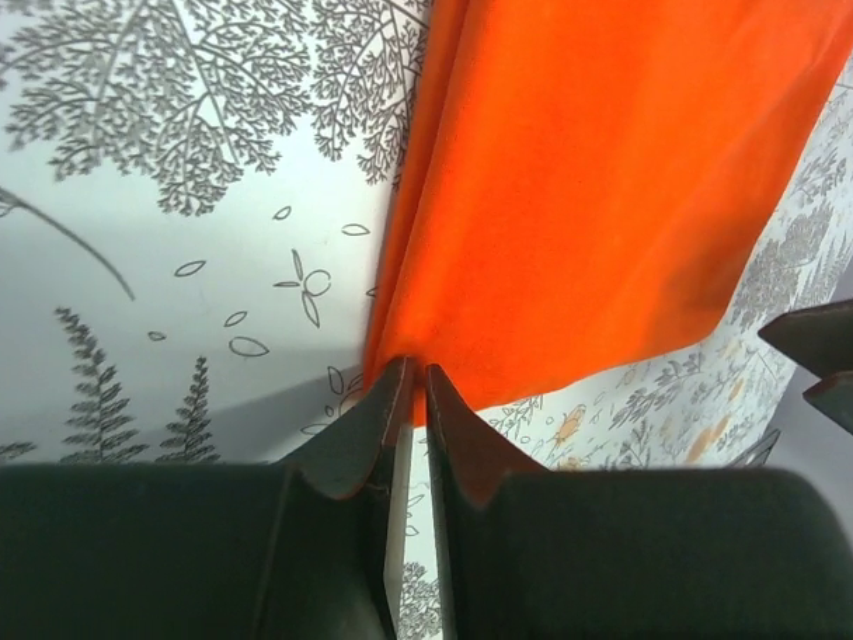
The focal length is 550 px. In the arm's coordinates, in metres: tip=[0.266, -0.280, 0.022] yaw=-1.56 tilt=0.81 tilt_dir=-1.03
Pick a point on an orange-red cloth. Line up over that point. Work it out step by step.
Orange-red cloth: at (616, 117)
Spot straight below the gripper: (414, 374)
Gap right in the image ≈ 0.070 m
Gap up in the image ≈ 0.060 m
Image right, in the arm's axes = (cos(yaw), sin(yaw)) = (cos(-1.56), sin(-1.56)) = (0.011, -1.000)
Image up, in the arm's axes = (-sin(yaw), cos(yaw)) = (1.000, 0.011)
Move = gap right · image right + gap up · image up = 0.070 · (0.011, -1.000) + 0.060 · (1.000, 0.011) = (0.061, -0.069) m
New position = tip + move = (0.266, -0.280) + (0.061, -0.069) = (0.327, -0.349) m
Distance to move = √(0.061² + (-0.069)²) = 0.092 m
Lined up to begin with (within 0.02 m)? 0.092 ≥ 0.02, so no
